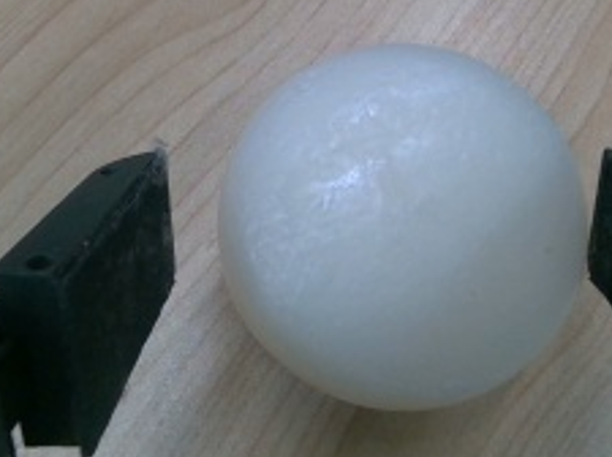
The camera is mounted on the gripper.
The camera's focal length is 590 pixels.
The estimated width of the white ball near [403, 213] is six centimetres.
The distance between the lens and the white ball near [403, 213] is ten centimetres.
